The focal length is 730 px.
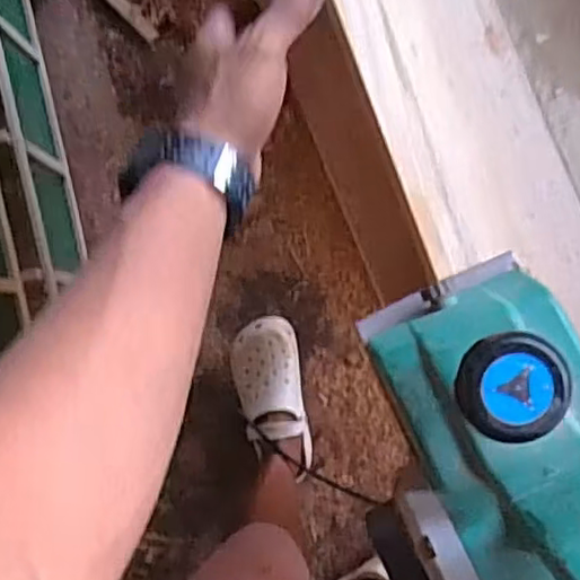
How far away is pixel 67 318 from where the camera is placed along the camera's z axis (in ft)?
1.074

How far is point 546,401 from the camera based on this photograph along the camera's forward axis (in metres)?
0.305

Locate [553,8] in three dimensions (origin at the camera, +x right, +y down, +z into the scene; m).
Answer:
(0.168, -0.179, 0.476)

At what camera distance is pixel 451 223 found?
421mm

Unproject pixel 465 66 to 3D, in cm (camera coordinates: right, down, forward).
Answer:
(11.3, -14.4, 47.8)

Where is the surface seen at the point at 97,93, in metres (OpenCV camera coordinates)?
(-0.373, -0.381, 1.427)

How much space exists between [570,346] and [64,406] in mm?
239

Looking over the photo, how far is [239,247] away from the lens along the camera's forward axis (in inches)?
54.87

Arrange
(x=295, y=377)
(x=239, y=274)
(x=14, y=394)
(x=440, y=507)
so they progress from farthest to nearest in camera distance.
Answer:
(x=239, y=274) > (x=295, y=377) > (x=440, y=507) > (x=14, y=394)

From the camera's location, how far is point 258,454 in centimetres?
127.9

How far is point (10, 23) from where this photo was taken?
1.262 m

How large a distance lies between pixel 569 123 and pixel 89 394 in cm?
34.8

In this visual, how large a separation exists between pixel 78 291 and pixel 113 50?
1.194 m

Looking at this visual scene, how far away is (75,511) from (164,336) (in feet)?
0.306

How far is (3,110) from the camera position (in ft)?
3.740

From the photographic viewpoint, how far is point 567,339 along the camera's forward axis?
35.9cm

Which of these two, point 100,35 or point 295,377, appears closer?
point 295,377

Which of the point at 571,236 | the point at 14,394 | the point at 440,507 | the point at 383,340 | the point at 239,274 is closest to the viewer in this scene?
the point at 14,394

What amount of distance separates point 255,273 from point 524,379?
1099 mm

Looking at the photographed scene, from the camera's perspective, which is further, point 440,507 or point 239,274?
point 239,274

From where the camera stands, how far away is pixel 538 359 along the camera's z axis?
0.305 meters

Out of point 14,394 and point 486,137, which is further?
point 486,137

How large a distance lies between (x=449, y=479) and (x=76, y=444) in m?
0.175
